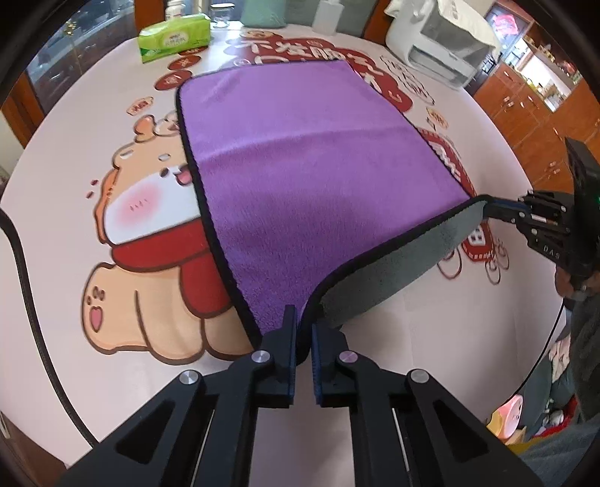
Of the two, the purple towel located at (308, 165) and pixel (266, 412), which one is farther back?
=> purple towel located at (308, 165)
Between pixel (258, 440) and the tablecloth located at (124, 232), which is further from where the shot was taken?
=> tablecloth located at (124, 232)
What's the camera depth reading for pixel (336, 243), in centimetres?
=> 17.2
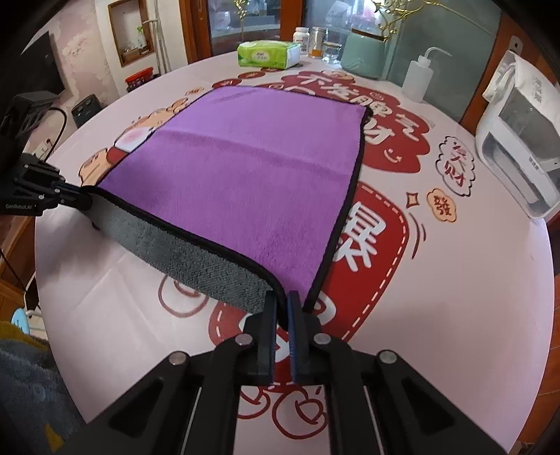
Of the two, pixel (257, 294) and pixel (384, 273), which one is farther back?
=> pixel (384, 273)
Between the grey underside located at (182, 252) and pixel (336, 366), which is further from where the shot was taken?
=> grey underside located at (182, 252)
What's the camera depth reading for pixel (350, 93), in centimetres?
=> 33.6
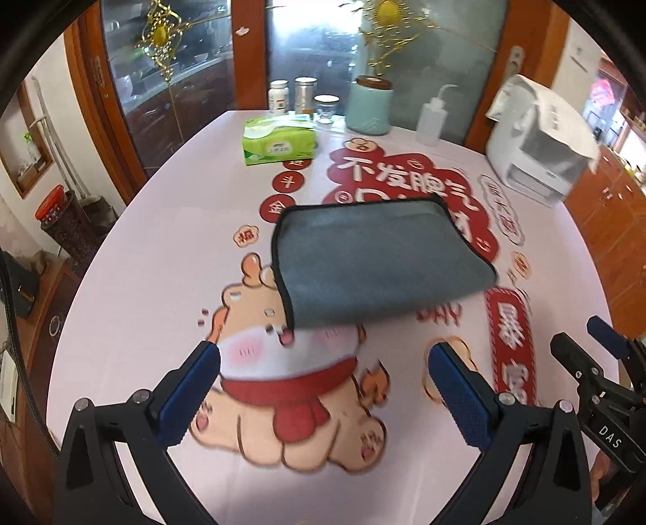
Of the two, pixel (261, 276) and the green tissue box located at (278, 139), which one is farther back?
=> green tissue box located at (278, 139)
Between pixel (120, 382) and pixel (445, 206), which is further from where the shot was taken?
=> pixel (445, 206)
What's the camera depth reading for pixel (154, 334), in centimetres?
=> 25.1
